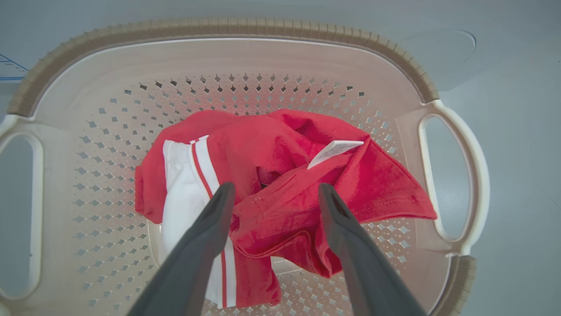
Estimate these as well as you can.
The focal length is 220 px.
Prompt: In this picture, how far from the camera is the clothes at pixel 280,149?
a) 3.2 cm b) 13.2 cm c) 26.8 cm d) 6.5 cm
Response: b

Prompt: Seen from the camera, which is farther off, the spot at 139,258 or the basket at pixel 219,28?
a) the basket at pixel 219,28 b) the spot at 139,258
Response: b

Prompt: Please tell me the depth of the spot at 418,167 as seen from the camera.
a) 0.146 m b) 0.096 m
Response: a

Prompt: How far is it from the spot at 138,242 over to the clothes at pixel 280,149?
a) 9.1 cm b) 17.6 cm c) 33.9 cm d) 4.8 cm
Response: b

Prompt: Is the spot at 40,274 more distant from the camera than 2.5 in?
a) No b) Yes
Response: b

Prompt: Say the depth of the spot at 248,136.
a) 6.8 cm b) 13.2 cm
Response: b

